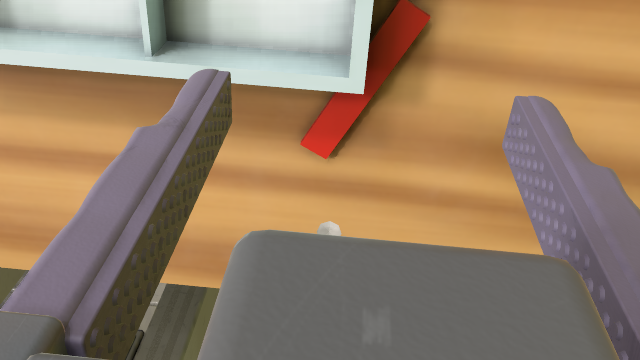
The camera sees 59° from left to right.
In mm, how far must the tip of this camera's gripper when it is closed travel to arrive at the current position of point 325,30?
108

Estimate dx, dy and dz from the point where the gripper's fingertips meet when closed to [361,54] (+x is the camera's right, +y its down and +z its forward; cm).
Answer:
(0.3, -3.2, 7.3)

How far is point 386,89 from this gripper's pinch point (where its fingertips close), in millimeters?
119

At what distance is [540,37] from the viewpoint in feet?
0.861

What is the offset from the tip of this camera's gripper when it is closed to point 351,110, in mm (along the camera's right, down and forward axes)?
(2, -14, 118)

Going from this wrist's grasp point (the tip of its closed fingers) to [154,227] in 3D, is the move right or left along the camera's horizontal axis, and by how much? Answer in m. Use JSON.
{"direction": "left", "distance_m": 0.045}

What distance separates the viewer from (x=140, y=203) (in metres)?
0.107

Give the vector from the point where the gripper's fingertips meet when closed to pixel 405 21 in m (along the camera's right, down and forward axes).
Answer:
(0.025, -0.052, 0.092)

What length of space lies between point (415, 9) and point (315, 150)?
8.8cm

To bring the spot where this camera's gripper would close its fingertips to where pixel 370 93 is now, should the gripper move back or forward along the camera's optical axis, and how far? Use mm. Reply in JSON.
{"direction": "forward", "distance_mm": 113}

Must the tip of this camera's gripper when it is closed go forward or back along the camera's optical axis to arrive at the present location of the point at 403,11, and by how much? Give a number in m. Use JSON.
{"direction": "forward", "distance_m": 0.090}

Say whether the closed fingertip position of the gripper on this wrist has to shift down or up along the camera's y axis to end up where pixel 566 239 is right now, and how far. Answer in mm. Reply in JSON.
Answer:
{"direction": "down", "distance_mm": 33}

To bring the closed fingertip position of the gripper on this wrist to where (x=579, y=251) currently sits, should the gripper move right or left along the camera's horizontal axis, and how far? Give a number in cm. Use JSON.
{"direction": "right", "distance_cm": 3.6}

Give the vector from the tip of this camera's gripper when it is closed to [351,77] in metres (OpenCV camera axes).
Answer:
(-0.001, -0.024, 0.079)

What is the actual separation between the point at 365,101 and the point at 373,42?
0.030 metres

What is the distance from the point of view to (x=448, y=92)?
280mm

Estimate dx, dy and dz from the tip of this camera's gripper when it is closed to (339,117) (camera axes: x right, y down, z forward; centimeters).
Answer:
(-0.4, -1.1, 12.1)

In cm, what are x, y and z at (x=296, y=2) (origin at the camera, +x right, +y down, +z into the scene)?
(-1.1, -8.1, 25.7)

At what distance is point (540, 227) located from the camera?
0.131 metres
